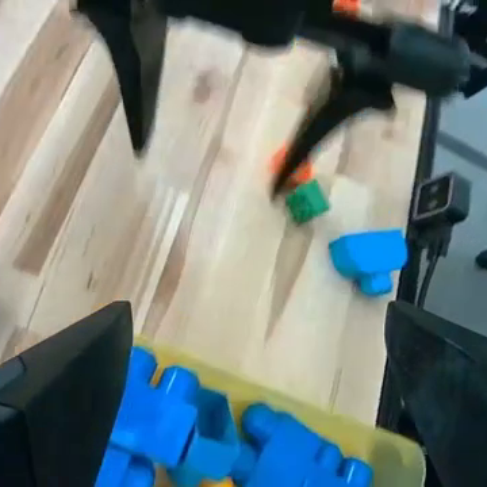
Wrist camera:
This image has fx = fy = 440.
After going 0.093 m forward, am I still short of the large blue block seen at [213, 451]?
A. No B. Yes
B.
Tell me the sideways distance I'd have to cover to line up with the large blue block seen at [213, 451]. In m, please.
left by 0.017 m
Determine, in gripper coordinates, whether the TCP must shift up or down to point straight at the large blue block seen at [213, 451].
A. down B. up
A.
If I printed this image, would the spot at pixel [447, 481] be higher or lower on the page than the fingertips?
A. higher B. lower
B.
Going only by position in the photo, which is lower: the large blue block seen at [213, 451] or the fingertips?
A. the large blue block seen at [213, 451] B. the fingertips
A.
